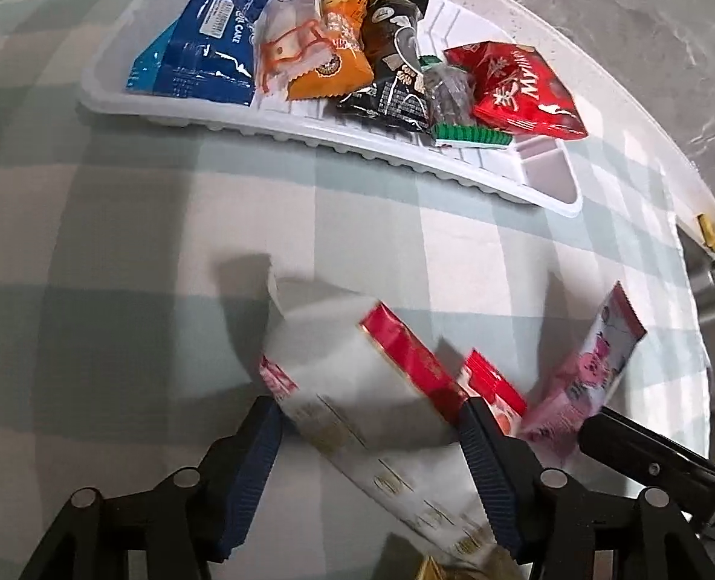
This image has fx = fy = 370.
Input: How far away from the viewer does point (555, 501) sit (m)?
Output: Around 0.061 m
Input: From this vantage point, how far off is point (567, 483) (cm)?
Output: Around 6.7 cm
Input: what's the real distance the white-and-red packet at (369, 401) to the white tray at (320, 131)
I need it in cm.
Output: Around 11.6 cm
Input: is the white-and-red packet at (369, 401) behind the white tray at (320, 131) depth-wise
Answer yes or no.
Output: No
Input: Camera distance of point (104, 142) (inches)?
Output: Around 5.7 in
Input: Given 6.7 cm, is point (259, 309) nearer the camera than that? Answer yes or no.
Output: No
